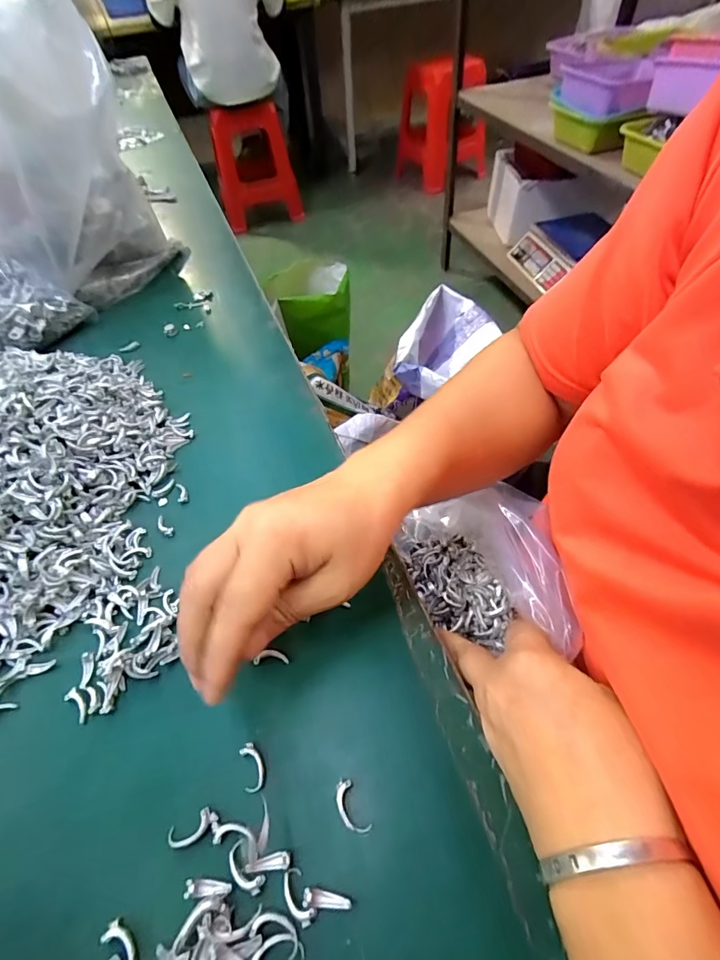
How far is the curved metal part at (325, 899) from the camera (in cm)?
18.8
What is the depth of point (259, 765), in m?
0.218
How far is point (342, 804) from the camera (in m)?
0.205
